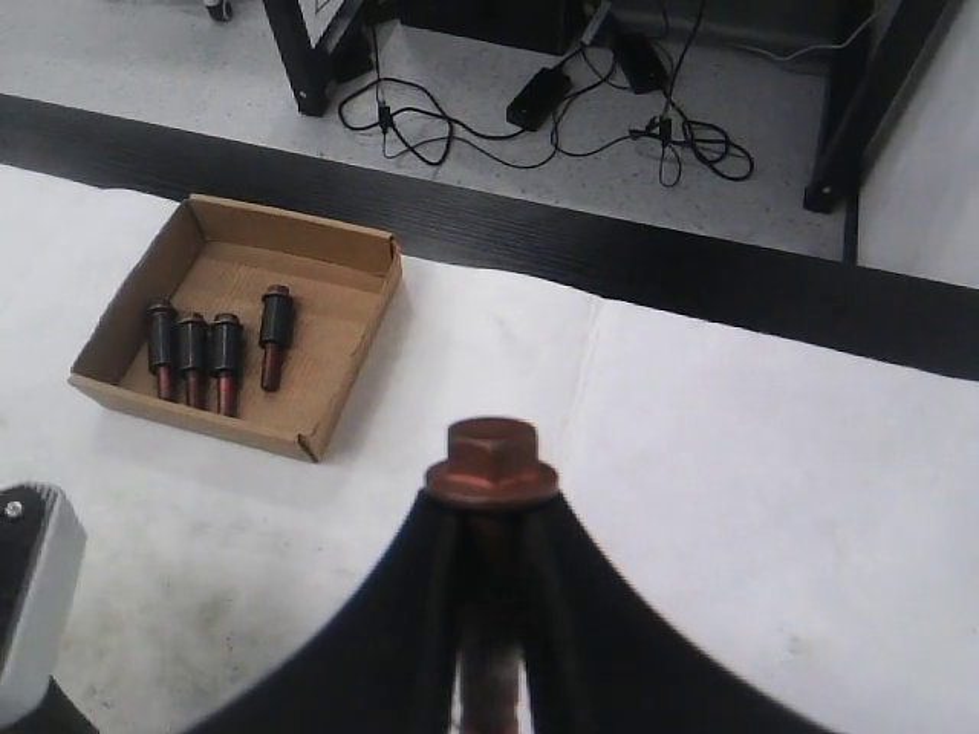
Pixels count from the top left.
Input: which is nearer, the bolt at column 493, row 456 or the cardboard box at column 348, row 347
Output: bolt
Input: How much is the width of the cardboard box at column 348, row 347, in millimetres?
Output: 167
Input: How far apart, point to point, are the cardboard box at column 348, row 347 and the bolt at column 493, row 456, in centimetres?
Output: 40.5
